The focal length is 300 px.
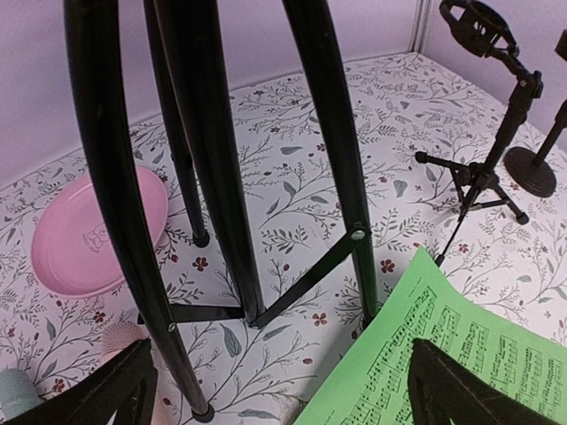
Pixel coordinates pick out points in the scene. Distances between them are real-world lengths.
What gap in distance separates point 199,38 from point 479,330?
0.333 m

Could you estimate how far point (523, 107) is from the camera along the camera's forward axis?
0.211 m

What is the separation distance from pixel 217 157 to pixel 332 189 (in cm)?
27.5

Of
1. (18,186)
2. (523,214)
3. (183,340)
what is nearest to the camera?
(183,340)

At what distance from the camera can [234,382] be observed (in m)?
0.232

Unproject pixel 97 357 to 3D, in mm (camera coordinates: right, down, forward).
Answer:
(-182, 148, 238)

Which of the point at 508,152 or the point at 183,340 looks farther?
the point at 508,152

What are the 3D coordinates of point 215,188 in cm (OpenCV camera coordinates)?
(-2.8, -0.9, 12.6)

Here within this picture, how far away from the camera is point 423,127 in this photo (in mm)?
464

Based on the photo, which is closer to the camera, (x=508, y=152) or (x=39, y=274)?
(x=39, y=274)

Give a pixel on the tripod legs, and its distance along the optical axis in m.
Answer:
(213, 177), 0.121 m

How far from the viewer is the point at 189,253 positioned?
1.043 feet

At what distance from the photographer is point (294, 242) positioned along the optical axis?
32.5cm

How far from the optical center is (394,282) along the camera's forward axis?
290 mm

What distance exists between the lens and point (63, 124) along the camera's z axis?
1.405 feet

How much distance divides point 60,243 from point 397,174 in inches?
18.03

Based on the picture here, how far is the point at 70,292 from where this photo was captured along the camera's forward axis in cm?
26.4

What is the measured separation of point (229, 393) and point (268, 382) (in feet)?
0.117
